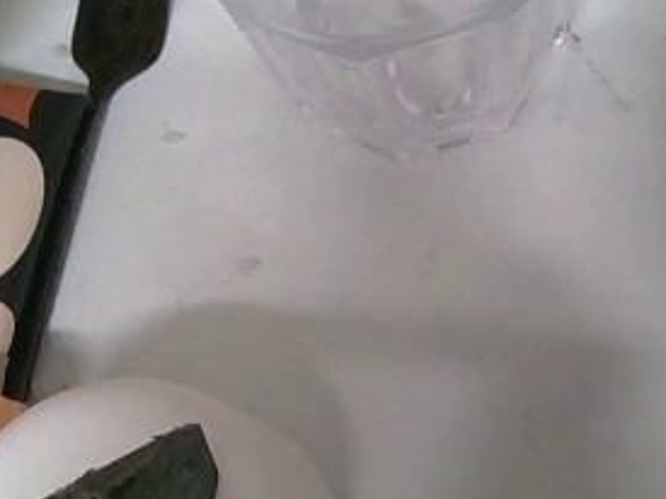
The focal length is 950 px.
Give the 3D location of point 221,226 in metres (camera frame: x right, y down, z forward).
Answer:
(-0.025, -0.005, 0.219)

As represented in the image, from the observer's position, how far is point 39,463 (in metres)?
0.165

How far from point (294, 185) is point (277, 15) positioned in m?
0.057

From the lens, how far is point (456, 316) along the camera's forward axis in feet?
0.651

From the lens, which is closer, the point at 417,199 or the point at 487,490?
the point at 487,490

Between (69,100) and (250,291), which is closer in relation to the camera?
(250,291)

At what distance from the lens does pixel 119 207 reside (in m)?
0.228

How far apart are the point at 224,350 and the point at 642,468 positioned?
0.091 meters

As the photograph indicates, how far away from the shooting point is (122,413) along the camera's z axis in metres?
0.169

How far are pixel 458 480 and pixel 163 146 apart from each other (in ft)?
0.347

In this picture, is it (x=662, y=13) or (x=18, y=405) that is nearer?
(x=18, y=405)

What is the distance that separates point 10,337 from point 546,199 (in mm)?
118

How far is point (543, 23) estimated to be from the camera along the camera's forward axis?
18.9 centimetres

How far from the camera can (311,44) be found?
6.80 inches

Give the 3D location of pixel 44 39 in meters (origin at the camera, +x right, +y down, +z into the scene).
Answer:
(-0.071, -0.052, 0.252)

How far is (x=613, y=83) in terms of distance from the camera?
0.692ft

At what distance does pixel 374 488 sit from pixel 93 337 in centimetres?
7.3

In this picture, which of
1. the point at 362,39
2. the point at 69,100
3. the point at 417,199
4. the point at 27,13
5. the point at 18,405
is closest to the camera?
the point at 362,39

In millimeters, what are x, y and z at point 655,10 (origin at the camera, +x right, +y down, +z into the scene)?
(74, -54, 216)

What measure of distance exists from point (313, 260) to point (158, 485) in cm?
9.1

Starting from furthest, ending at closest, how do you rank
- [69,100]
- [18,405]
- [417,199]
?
[69,100]
[417,199]
[18,405]

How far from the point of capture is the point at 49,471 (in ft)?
0.537

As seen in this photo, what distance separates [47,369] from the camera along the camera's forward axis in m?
0.216
